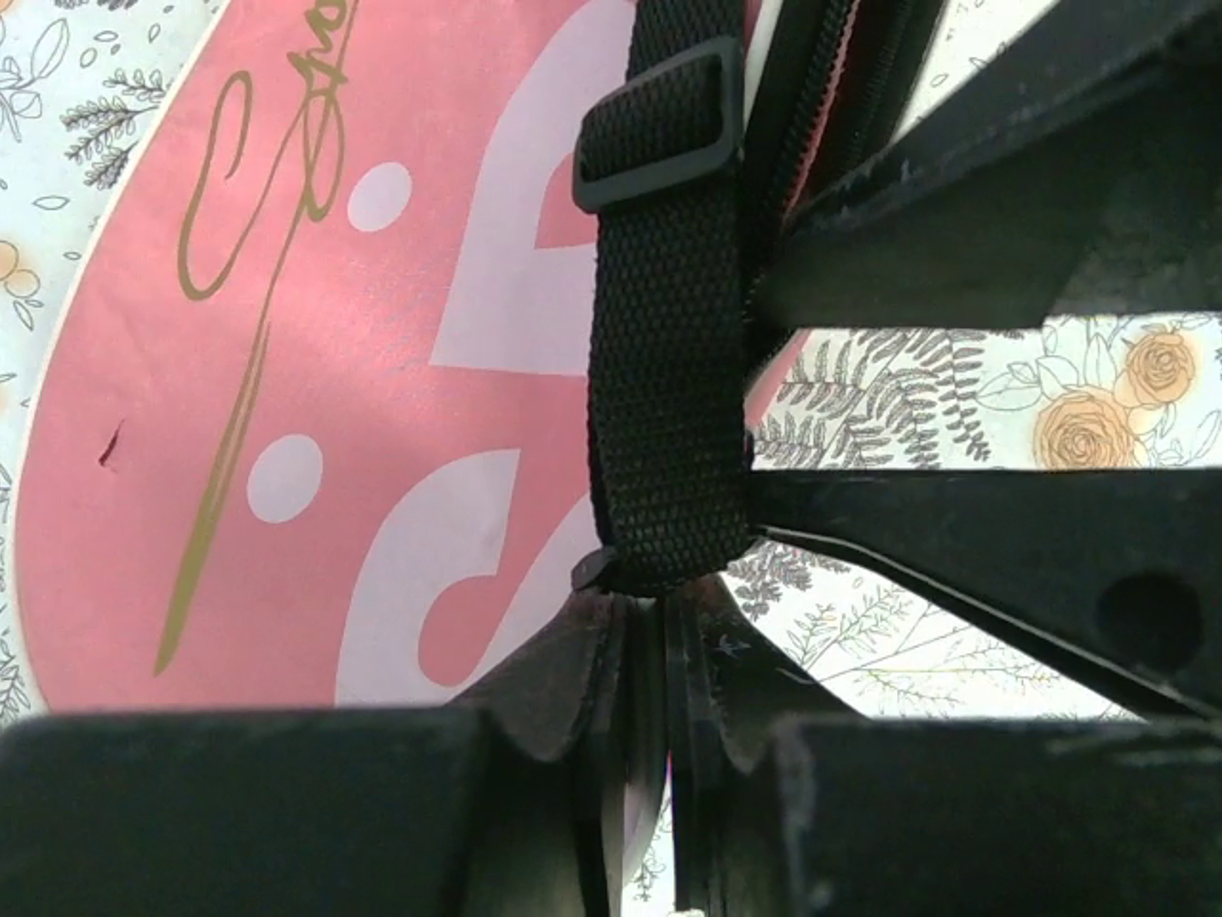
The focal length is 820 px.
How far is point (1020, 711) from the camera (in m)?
0.293
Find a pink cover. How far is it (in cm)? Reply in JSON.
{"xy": [300, 220], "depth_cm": 24.3}
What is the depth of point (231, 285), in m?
0.244
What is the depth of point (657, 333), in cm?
10.6
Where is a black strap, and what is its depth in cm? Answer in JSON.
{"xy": [659, 142], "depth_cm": 10.4}
